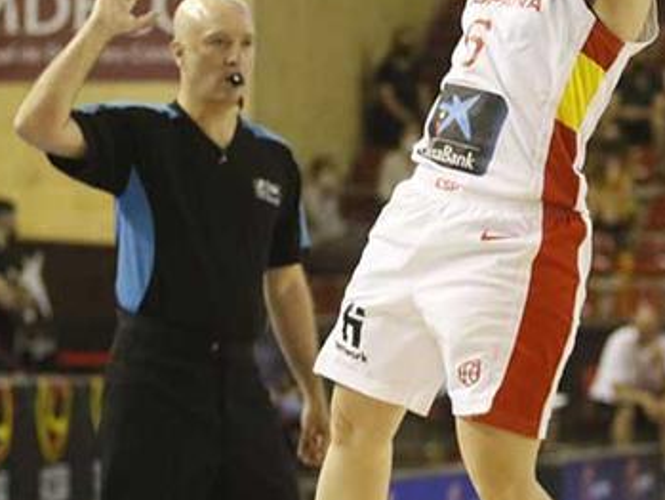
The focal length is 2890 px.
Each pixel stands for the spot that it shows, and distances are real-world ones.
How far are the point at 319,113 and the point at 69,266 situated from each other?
540cm

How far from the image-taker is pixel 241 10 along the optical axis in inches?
271

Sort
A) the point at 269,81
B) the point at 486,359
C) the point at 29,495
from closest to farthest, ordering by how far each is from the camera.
the point at 486,359, the point at 29,495, the point at 269,81

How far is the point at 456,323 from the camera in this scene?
6.15 metres

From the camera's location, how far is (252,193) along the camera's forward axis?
23.0 feet

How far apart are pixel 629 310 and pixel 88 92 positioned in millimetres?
4997

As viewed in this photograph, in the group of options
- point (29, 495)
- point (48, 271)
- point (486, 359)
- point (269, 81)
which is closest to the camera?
point (486, 359)

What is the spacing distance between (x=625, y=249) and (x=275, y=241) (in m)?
18.3

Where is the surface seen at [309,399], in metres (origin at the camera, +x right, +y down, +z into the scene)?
(-0.06, 0.37, 7.14)

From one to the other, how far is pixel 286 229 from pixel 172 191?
19.2 inches

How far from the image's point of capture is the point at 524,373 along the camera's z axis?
6.14 metres

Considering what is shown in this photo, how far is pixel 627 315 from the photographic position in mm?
24320

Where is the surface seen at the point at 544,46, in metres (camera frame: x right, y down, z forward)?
(0.45, -0.44, 6.18)

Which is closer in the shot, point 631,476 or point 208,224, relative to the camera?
point 208,224

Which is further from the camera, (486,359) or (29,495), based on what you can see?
(29,495)

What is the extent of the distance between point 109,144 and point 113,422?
25.6 inches

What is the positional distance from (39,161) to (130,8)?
1854 cm

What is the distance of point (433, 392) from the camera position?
6.29 metres

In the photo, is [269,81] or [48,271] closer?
[48,271]

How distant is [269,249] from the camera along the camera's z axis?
717 cm

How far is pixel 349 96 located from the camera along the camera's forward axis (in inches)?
1057

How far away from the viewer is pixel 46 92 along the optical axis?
651cm

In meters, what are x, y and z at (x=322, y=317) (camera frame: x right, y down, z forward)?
(-0.07, 0.52, 22.16)
